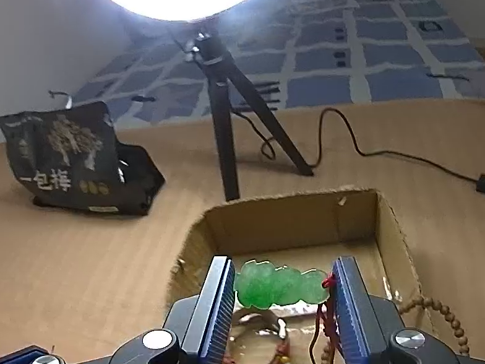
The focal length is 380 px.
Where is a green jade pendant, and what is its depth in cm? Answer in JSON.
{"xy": [276, 285], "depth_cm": 11.5}
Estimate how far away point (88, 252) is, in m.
0.402
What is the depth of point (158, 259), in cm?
38.0
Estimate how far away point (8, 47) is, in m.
0.679
